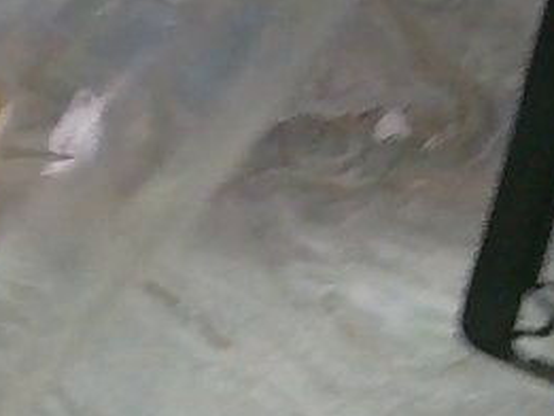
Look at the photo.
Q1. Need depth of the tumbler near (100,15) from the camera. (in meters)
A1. Roughly 0.124 m from the viewpoint.

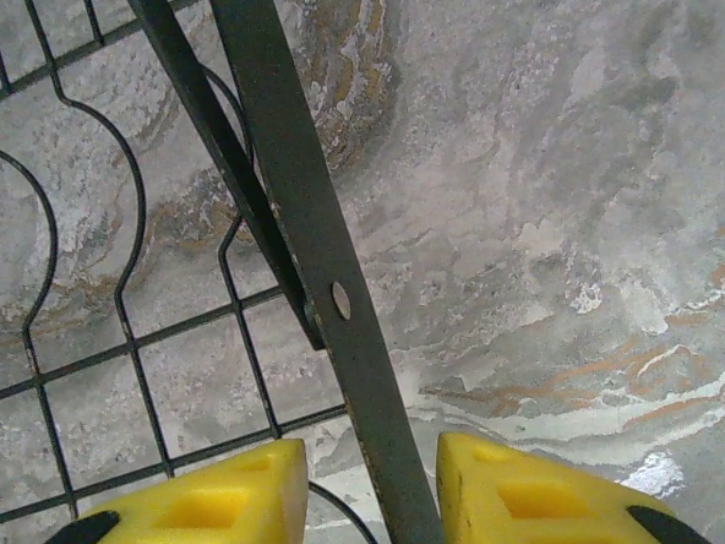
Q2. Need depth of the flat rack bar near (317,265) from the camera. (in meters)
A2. Roughly 0.093 m from the viewpoint.

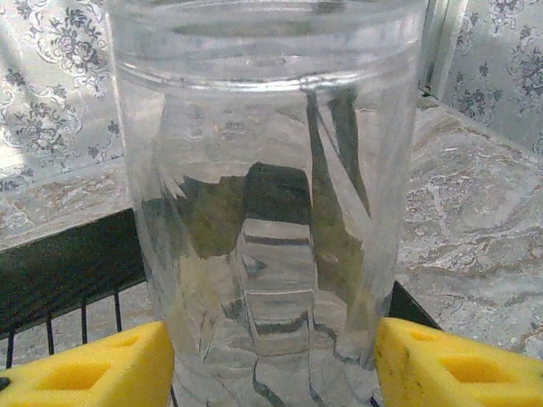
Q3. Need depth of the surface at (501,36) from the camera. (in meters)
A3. Roughly 0.362 m from the viewpoint.

